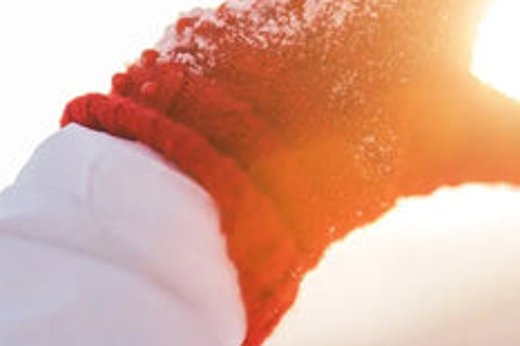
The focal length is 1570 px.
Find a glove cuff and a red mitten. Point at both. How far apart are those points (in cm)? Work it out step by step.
Glove cuff: at (215, 168), depth ≈ 52.0 cm
Red mitten: at (360, 70), depth ≈ 55.7 cm
Difference across the image ≈ 5.7 cm
Depth difference = 55.7 − 52.0 = 3.7 cm
Distance = √(difference across the image² + depth difference²) = √(5.7² + 3.7²) = 6.8 cm
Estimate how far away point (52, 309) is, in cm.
46.7
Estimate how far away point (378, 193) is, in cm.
56.0
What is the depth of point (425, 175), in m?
0.581
